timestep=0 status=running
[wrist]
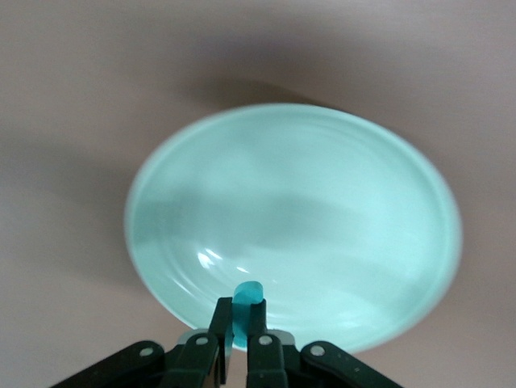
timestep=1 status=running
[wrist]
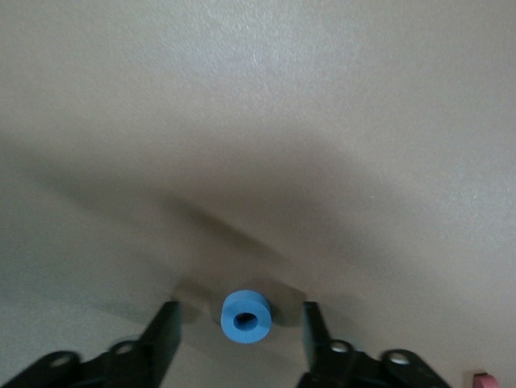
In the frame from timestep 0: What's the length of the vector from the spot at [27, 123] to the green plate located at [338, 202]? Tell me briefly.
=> Straight line: 197 millimeters.
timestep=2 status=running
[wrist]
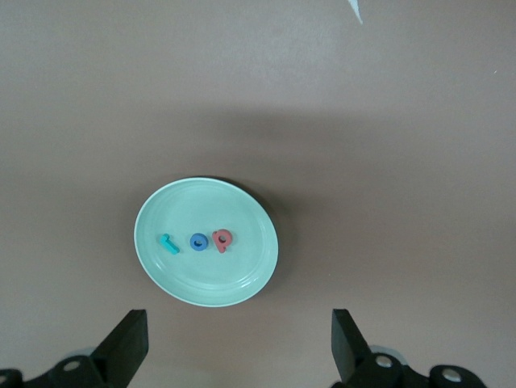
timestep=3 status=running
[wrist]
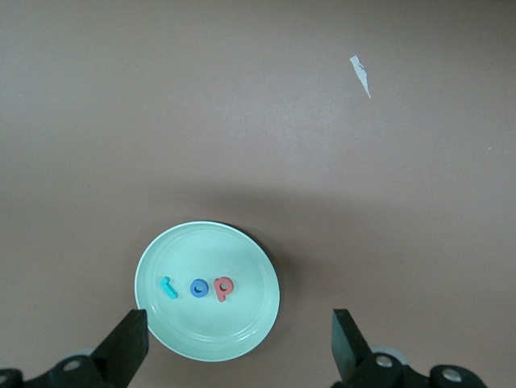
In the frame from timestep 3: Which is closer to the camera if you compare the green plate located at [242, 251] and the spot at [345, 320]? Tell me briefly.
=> The spot at [345, 320] is in front.
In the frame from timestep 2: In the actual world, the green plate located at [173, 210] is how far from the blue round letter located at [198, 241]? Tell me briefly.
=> Roughly 56 millimeters in a straight line.
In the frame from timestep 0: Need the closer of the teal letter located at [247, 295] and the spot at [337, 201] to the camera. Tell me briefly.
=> Should be the teal letter located at [247, 295].
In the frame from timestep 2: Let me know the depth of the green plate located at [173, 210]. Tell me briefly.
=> Depth: 430 millimeters.
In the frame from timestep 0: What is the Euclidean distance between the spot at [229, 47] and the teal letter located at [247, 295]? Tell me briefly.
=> Around 123 millimeters.
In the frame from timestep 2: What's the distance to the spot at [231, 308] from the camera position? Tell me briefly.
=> I'd estimate 491 millimeters.
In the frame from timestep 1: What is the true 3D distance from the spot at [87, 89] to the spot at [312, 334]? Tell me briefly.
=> Close to 134 millimeters.
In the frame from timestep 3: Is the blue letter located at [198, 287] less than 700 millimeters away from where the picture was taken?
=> yep
